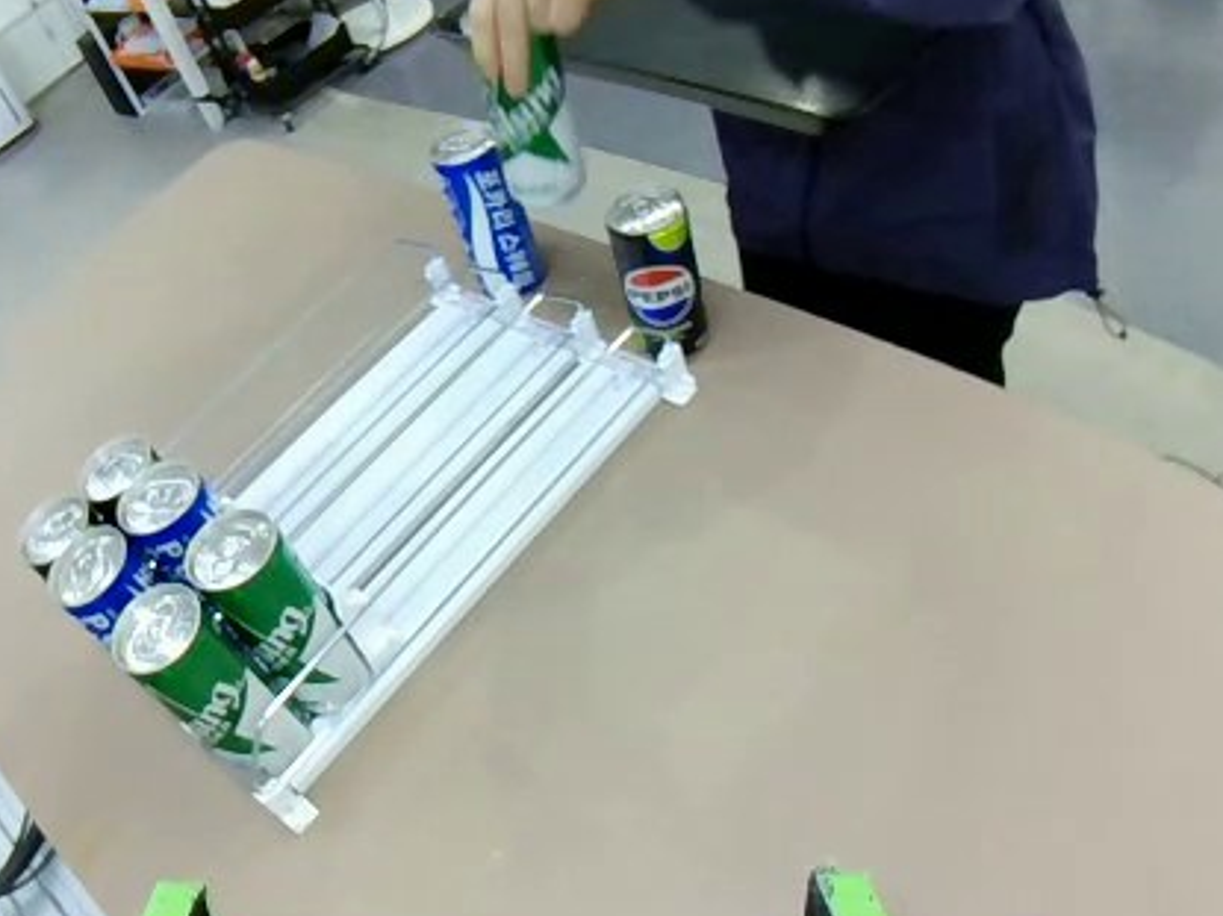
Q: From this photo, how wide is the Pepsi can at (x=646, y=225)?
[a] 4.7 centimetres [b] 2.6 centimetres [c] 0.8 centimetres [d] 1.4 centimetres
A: [a] 4.7 centimetres
